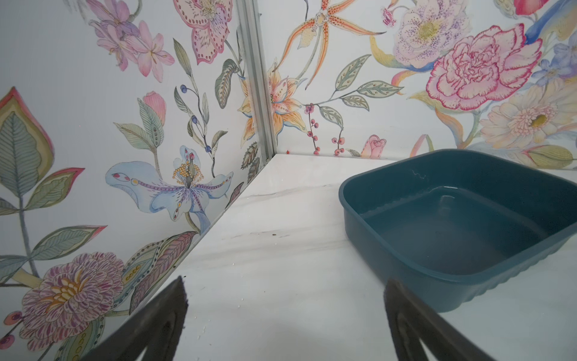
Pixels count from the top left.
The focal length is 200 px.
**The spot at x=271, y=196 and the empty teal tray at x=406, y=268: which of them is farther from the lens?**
The spot at x=271, y=196.

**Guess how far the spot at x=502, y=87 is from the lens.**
About 37.7 cm.

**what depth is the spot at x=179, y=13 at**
About 31.1 cm.

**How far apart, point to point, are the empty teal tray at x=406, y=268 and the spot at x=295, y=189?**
About 24.8 cm.

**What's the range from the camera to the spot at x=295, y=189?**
About 39.8 cm.

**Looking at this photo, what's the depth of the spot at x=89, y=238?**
About 23.2 cm.

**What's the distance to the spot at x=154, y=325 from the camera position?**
About 7.3 cm.

